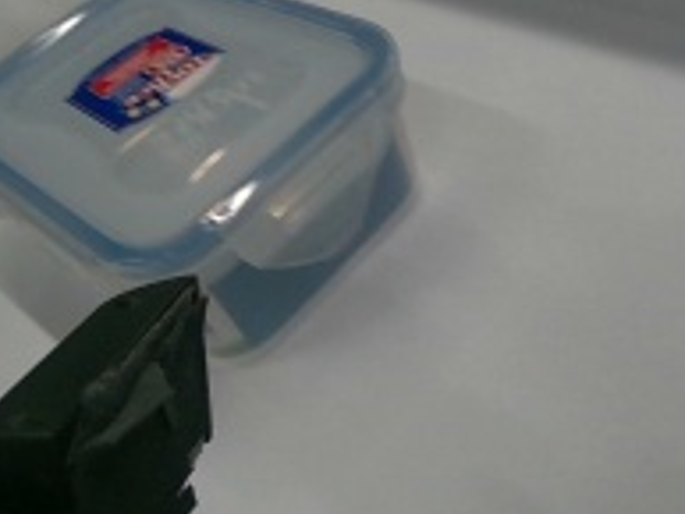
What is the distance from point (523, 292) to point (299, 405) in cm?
6.4

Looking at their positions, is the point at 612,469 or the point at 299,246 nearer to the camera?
the point at 612,469

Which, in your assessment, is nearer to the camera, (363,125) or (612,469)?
(612,469)

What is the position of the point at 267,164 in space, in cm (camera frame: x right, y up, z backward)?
(-1.6, 2.1, -17.7)

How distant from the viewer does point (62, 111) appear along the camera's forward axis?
21.6 cm

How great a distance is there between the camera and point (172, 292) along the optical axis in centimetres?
9.4

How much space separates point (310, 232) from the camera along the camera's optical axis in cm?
18.8

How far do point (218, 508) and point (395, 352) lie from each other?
0.057 m

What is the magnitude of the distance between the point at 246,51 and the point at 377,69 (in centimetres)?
4.1

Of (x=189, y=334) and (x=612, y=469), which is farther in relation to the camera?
(x=612, y=469)

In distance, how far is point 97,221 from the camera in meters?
0.182

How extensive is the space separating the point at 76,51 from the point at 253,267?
0.098 meters

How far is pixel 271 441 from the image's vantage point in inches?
7.54

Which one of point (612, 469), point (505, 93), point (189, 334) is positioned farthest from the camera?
point (505, 93)

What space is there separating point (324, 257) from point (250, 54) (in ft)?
0.188

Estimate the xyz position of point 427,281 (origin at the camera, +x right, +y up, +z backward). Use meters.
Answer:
(0.024, -0.007, -0.209)

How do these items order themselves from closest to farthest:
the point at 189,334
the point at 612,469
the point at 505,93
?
the point at 189,334, the point at 612,469, the point at 505,93

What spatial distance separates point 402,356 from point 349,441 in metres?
0.026

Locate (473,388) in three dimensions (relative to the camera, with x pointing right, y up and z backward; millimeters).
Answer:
(32, -32, -183)

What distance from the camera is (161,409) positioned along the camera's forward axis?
3.23 inches

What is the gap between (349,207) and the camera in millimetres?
196

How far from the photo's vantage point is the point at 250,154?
18.0 cm

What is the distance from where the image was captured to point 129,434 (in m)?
0.075
